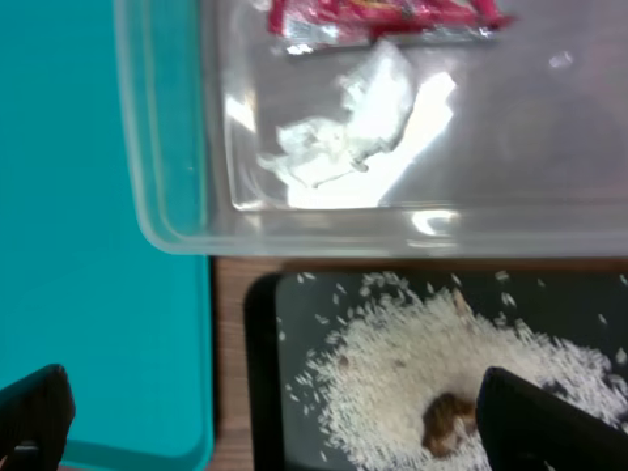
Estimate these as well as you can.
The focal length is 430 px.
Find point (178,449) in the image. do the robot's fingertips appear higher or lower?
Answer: Higher
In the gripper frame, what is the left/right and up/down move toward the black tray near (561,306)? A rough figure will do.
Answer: 17 cm to the right and 7 cm down
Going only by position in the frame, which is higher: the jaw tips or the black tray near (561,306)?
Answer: The black tray near (561,306)
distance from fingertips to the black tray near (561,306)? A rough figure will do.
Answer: Approx. 24 cm
